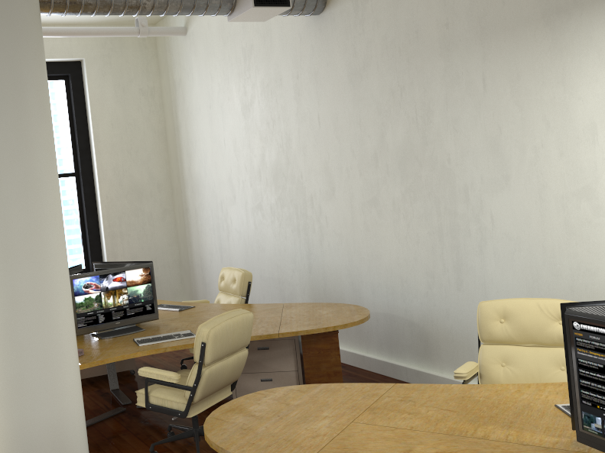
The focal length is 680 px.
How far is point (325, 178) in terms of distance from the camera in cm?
701

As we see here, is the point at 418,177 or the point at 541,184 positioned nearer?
the point at 541,184

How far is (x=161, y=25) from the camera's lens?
9781 mm

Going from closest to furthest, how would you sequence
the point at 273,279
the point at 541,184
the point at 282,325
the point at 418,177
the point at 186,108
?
the point at 541,184
the point at 282,325
the point at 418,177
the point at 273,279
the point at 186,108

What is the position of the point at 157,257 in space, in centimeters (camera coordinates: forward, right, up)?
(1000, -215, -48)

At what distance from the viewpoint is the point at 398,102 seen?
606 centimetres

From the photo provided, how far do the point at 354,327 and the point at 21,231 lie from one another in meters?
4.70

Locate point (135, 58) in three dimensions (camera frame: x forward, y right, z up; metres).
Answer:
(9.79, -2.44, 2.51)

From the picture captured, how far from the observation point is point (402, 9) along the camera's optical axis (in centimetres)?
588

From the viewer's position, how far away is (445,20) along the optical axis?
5.54 meters

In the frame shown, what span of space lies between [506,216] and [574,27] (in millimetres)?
1360

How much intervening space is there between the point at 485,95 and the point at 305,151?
2.29m

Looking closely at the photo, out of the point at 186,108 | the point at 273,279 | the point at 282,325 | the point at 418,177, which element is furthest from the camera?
the point at 186,108

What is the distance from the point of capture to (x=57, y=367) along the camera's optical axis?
2750 millimetres

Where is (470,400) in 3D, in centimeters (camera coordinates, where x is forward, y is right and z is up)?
(354, 78, -84)

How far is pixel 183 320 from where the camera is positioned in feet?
19.7

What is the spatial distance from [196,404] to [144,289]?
4.80ft

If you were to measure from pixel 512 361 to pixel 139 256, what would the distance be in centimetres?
649

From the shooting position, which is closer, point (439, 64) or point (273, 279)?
point (439, 64)

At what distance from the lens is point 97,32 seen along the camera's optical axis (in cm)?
838

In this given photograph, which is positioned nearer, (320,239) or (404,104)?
(404,104)

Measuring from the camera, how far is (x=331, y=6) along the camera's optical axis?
21.7ft

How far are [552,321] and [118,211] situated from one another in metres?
6.69
